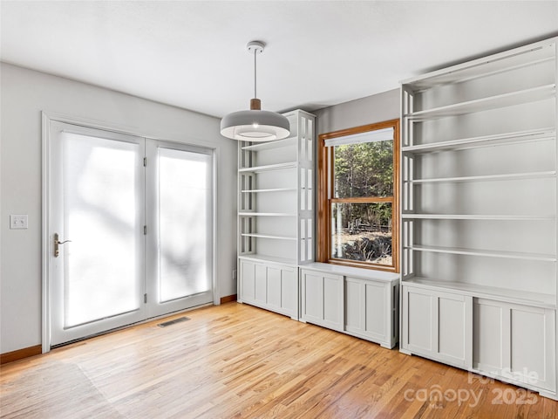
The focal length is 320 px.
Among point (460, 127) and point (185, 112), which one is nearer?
point (460, 127)

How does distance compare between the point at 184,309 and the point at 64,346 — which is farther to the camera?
the point at 184,309

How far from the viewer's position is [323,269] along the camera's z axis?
144 inches

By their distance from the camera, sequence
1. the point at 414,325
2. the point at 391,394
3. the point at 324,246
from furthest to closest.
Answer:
the point at 324,246, the point at 414,325, the point at 391,394

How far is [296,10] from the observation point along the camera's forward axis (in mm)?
2059

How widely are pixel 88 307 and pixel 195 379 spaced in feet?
5.17

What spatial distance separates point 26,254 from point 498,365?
4107 mm

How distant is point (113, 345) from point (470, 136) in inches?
155

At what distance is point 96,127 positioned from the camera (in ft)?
11.0

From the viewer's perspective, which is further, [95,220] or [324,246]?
[324,246]

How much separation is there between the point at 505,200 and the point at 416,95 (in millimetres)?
1307

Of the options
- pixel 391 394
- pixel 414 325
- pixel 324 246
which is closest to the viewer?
pixel 391 394

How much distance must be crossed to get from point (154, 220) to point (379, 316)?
2750 millimetres

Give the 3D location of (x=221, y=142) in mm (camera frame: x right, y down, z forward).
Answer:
(-820, -943, 4520)

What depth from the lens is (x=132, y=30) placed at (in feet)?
7.48

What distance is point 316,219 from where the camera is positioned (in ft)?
13.8

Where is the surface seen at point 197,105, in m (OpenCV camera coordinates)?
(-1.01, -1.29, 3.96)

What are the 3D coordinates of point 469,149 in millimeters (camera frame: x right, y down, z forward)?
(1751, -549, 2938)

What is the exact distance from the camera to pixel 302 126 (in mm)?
4047

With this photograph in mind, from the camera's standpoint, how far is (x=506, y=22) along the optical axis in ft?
7.18

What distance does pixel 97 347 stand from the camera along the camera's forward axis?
3.09 m

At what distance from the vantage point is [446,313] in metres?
2.71

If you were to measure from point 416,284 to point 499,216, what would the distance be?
87 centimetres
